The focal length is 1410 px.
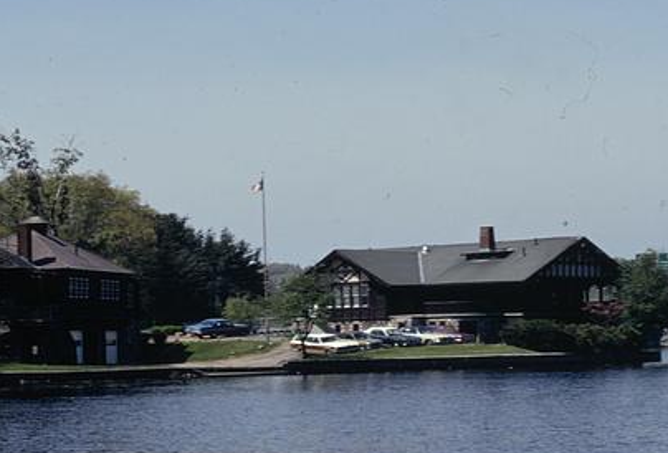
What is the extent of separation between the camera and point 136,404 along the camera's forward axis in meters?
79.4

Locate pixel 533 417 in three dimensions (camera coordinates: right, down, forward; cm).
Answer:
(1002, 961, 6999)

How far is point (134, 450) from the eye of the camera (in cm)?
5454

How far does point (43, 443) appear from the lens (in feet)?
186

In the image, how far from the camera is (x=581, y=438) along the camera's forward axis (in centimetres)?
5844

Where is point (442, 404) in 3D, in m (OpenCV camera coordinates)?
(6.12, 10.06, 79.07)

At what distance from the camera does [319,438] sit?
59.1 m

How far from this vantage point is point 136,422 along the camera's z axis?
6742 centimetres

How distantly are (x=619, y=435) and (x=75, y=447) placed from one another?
22.8 metres

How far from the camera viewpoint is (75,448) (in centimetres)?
5491

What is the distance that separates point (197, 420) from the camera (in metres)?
68.4

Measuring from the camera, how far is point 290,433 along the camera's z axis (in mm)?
61744

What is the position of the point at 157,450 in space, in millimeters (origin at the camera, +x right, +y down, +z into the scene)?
(-6769, 8645, 54560)
